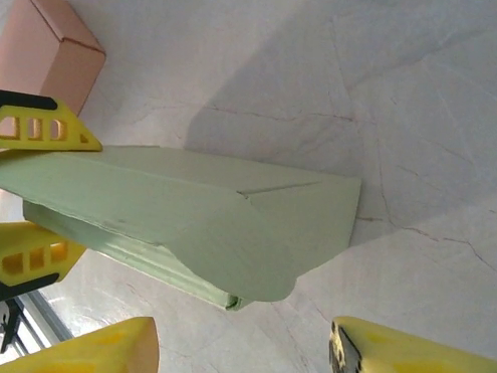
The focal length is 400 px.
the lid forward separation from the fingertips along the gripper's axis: 0.318 meters
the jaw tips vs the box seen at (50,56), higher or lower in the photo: lower
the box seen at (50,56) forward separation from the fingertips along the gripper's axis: 0.273 meters
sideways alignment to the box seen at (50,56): left by 0.158 meters
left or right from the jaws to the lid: left
